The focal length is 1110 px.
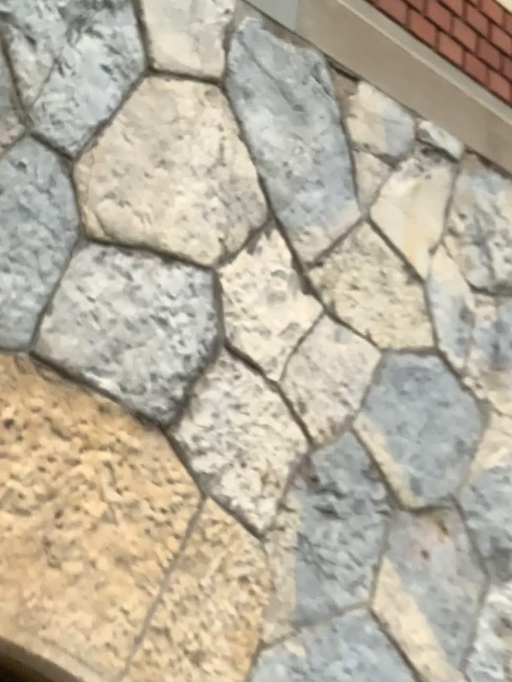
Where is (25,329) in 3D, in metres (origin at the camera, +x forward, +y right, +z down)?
(1.72, -0.36, -0.02)

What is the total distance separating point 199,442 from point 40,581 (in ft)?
1.36

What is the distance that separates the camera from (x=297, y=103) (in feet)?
7.43

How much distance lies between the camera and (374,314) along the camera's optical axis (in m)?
2.43

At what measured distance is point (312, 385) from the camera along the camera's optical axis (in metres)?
2.22

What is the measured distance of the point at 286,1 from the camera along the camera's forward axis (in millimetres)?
2275

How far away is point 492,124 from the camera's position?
293 centimetres

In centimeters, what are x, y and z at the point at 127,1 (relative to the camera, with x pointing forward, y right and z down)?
(193, -23, -61)

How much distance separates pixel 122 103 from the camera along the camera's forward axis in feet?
6.26

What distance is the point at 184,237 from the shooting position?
2.00 metres

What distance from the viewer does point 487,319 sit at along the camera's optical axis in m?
2.78

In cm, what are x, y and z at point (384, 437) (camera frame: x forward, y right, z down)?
(242, 28, 21)

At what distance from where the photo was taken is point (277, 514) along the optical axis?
6.87ft
